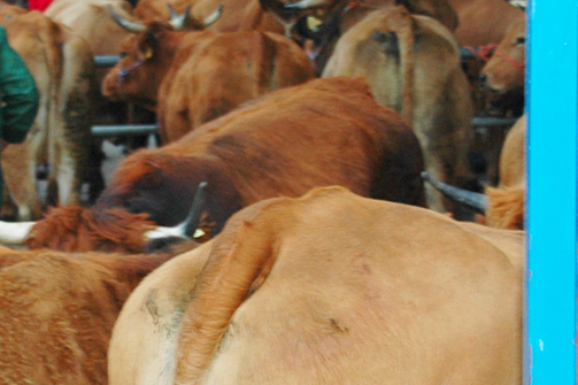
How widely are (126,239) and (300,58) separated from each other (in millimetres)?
4414

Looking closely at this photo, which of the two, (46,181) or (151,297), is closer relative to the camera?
(151,297)

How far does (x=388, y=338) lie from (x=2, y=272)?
103 centimetres

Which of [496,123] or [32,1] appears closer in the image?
[496,123]

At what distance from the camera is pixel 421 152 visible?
267 inches

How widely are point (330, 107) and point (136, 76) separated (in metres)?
3.14

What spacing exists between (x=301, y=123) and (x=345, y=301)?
11.0ft

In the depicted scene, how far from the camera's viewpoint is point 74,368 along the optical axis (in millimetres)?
2898

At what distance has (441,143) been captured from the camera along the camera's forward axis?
7596mm

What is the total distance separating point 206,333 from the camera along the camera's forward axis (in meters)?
2.49

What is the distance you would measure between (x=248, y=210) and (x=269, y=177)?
262 centimetres

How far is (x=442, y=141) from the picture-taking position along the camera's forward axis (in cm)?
760

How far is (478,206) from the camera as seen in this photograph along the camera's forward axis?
14.6ft

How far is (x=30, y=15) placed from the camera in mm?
8385

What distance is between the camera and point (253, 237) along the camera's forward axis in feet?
8.53

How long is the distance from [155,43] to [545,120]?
7396mm

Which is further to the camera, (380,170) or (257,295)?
(380,170)

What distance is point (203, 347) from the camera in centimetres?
249

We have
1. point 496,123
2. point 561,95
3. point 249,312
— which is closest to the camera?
point 561,95

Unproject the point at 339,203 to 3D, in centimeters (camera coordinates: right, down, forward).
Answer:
(11, 3, 277)

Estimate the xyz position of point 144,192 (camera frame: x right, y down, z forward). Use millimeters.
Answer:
(-551, 0, 4671)

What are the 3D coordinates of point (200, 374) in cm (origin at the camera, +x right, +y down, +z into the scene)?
(-18, 37, 248)

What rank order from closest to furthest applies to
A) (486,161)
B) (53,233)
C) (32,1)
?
(53,233) < (486,161) < (32,1)
